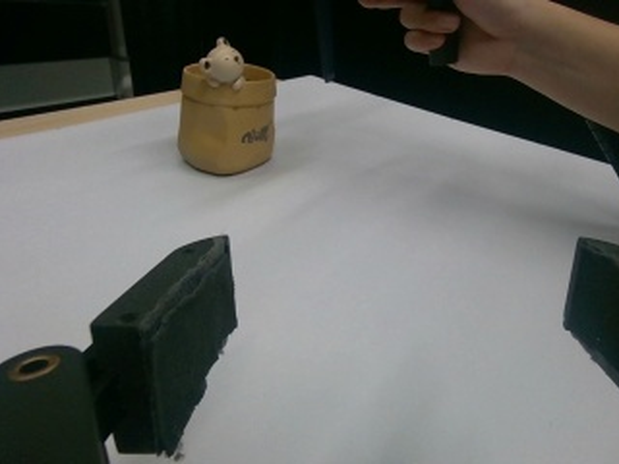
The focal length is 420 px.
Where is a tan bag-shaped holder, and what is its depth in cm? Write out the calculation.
Position in the image: (229, 116)
Endpoints: (181, 117), (274, 120)
Span in the image = √((274 − 181)² + (120 − 117)²) = 93 px
Physical span ≈ 7.5 cm
Depth = focal length × physical span ÷ span in the image = 420 × 7.5 ÷ 93 = 33.9 cm
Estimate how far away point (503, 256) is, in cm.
32.5
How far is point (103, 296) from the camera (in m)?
0.224
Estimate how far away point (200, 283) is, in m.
0.078
